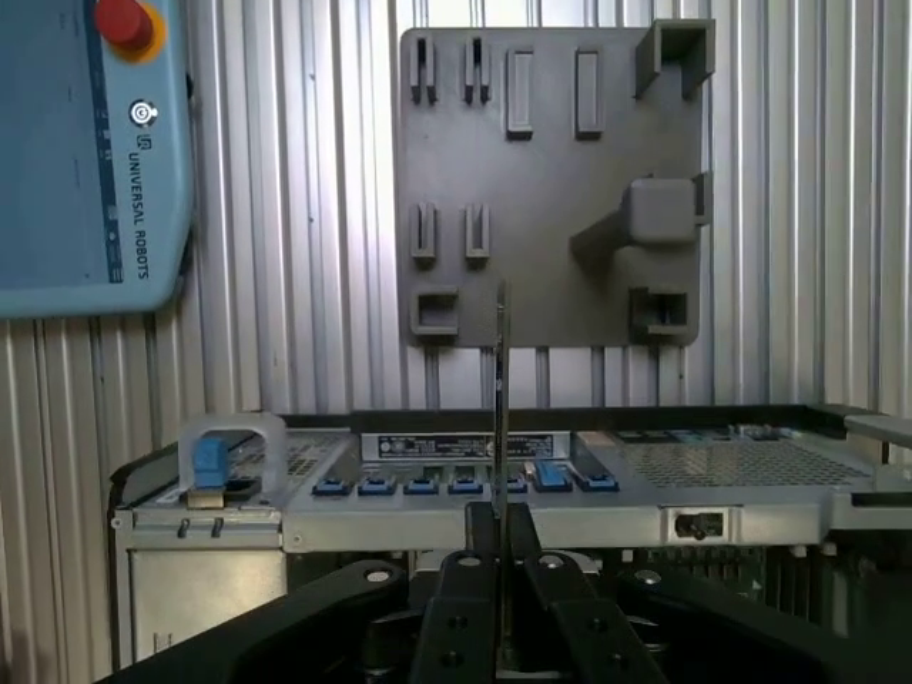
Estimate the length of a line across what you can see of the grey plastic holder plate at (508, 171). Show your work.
Physical span: about 21.5 cm
Edge pixels: (554, 30), (554, 345)
Span in the image = 345 - 30 = 315 px
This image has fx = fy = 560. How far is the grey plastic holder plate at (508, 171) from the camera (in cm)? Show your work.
Distance from the camera = focal length * physical span / span in the image = 560 * 21.5 / 315 = 38.2 cm
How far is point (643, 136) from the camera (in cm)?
38.3
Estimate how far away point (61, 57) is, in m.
0.352
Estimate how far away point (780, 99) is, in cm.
39.1
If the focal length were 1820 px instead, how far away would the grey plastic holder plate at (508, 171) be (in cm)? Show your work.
Distance from the camera = focal length * physical span / span in the image = 1820 * 21.5 / 315 = 124.2 cm
